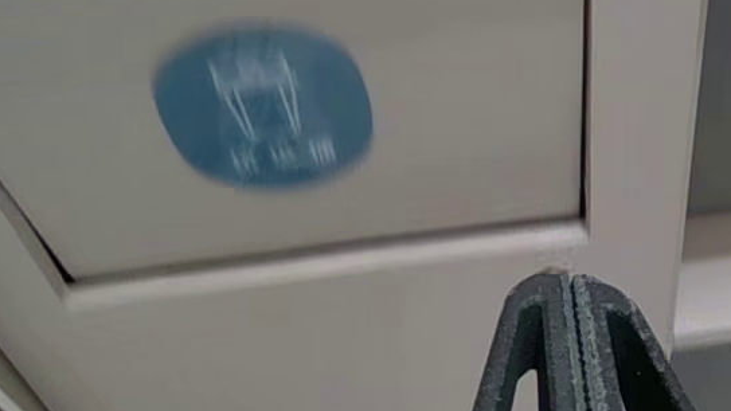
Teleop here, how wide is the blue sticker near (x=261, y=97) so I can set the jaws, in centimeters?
~9.5 cm

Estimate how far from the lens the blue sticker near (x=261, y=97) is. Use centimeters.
~39.5 cm

